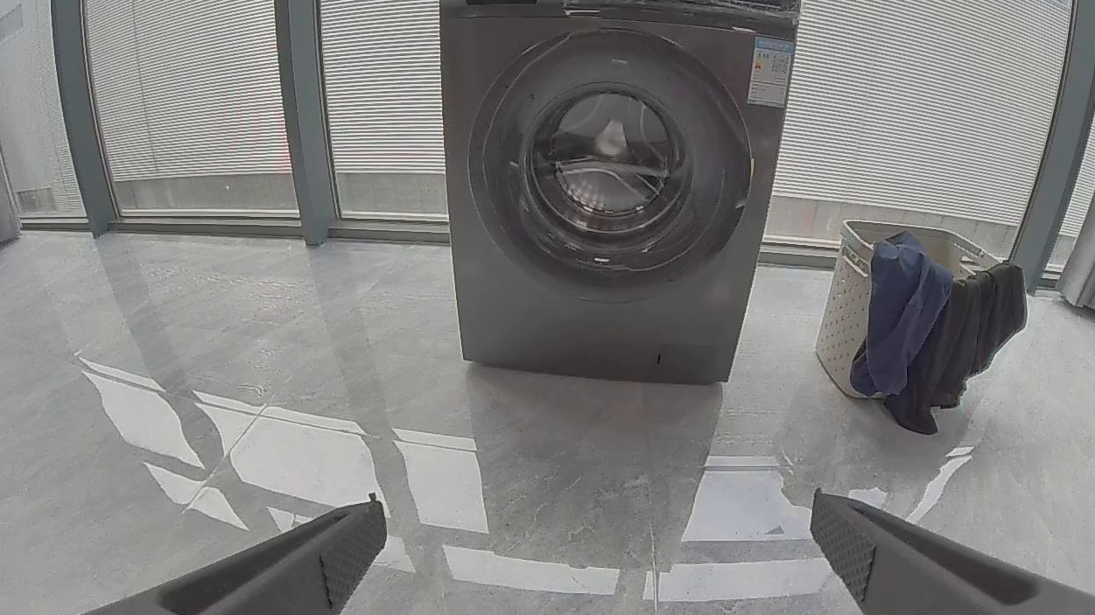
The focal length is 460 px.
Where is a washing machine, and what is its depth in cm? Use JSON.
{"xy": [615, 84], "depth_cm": 69.0}
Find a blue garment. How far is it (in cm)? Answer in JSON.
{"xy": [913, 290], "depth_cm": 74.9}
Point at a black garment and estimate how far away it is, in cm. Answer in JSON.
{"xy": [988, 304], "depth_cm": 77.8}
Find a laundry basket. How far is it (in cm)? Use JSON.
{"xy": [843, 331], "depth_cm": 96.1}
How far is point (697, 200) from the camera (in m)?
0.755
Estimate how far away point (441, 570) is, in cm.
57.8
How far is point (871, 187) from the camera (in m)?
1.538
